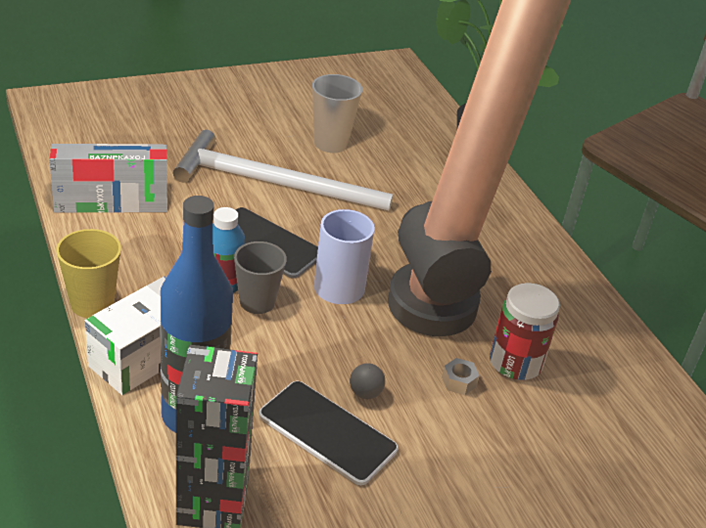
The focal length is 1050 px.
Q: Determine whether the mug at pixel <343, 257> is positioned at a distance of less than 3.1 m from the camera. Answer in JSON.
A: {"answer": true}
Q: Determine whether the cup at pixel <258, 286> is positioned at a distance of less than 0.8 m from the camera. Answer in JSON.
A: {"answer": false}
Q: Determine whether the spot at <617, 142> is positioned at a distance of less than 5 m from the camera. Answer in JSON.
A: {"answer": true}
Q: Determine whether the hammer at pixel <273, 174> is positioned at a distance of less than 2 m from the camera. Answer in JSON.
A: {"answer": true}
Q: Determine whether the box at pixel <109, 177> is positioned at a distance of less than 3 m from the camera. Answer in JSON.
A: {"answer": true}
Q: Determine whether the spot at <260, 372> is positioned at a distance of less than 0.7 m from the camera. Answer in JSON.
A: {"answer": false}
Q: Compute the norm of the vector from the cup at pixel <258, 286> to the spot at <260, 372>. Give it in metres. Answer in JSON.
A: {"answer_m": 0.11}
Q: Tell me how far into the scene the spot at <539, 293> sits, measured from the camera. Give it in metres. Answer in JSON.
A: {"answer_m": 1.28}
